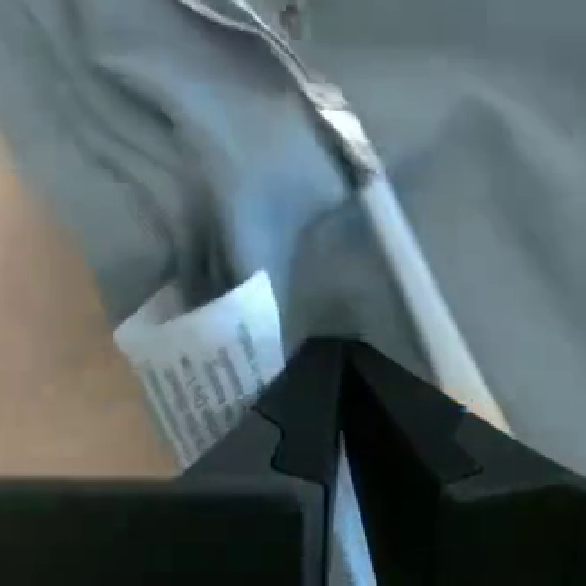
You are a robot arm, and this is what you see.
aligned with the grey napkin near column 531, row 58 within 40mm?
No
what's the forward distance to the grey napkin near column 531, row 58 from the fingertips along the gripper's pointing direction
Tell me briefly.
Approximately 29mm.
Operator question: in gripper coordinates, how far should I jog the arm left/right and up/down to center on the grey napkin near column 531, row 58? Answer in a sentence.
You'd move 39mm to the right and 55mm up.
